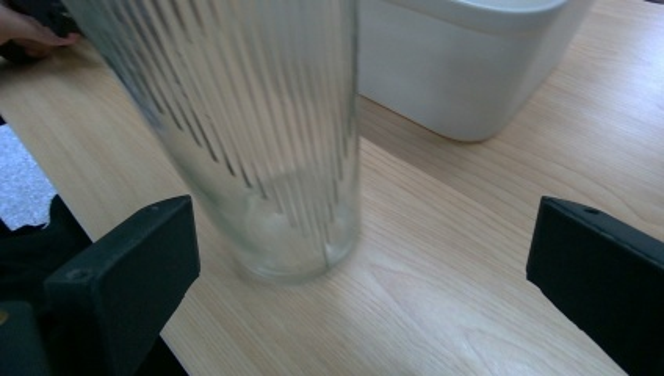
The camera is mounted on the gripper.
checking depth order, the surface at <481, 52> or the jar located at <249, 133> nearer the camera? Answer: jar located at <249, 133>
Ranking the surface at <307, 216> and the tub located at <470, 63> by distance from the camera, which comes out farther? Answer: tub located at <470, 63>
